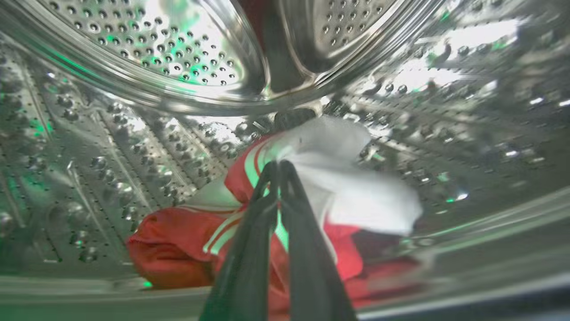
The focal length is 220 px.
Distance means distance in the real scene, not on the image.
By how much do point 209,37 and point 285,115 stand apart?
0.15 metres

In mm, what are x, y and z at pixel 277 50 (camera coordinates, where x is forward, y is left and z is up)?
(302, 8, 145)

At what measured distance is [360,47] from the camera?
30.1cm

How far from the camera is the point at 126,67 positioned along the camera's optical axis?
0.887ft

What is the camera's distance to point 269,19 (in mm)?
268

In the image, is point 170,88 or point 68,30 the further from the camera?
point 170,88

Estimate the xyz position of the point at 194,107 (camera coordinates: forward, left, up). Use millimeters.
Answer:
(320, 130, 70)

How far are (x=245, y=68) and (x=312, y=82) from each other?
10.5 cm

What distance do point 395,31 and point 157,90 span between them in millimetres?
325

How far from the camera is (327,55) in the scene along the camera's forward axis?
1.024ft

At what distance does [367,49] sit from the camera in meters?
0.30

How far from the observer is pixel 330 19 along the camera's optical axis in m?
0.27

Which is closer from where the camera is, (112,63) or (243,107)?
(112,63)

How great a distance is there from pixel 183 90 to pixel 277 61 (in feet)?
0.46

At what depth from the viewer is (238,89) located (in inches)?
13.72

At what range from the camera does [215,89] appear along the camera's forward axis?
13.25 inches

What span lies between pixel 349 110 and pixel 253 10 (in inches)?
7.18

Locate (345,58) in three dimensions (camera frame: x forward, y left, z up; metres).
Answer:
(0.314, -0.088, 0.139)

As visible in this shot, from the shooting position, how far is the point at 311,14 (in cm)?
26.5

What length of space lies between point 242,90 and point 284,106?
2.81 inches

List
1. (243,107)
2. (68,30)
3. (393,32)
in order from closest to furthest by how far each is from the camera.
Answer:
(68,30)
(393,32)
(243,107)

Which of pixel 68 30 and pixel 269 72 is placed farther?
pixel 269 72

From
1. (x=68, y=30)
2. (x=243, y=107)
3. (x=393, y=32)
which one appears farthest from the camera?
(x=243, y=107)
